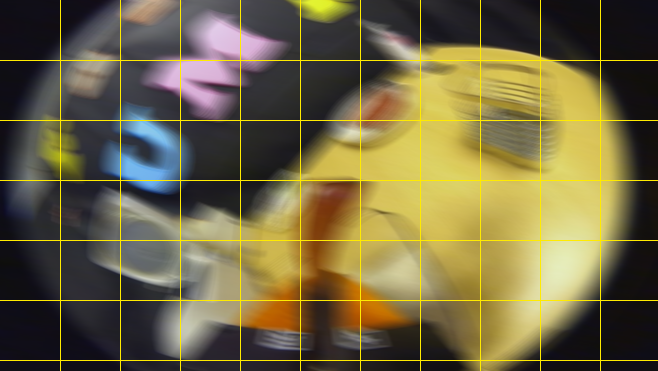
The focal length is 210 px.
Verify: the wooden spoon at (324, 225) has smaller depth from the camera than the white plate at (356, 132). yes
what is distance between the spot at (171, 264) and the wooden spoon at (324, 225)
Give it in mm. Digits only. 509
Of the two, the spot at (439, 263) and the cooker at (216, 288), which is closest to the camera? spot at (439, 263)
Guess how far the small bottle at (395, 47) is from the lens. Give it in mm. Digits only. 342
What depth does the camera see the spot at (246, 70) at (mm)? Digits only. 492
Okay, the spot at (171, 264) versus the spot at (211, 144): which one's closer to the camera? spot at (171, 264)
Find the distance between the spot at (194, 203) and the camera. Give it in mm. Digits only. 673
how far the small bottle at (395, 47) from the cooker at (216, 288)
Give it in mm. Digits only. 624
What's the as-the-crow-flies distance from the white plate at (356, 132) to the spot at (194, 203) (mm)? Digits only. 667
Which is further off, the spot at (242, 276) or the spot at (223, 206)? spot at (223, 206)
